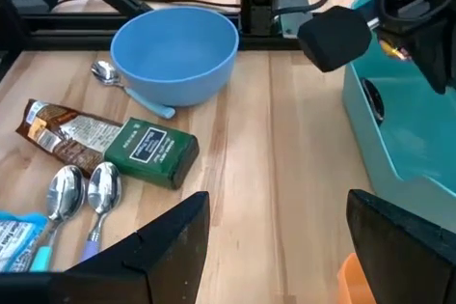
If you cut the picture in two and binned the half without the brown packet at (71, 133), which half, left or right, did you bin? Right
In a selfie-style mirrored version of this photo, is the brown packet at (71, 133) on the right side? Yes
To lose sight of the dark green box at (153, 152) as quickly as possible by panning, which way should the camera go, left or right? Right
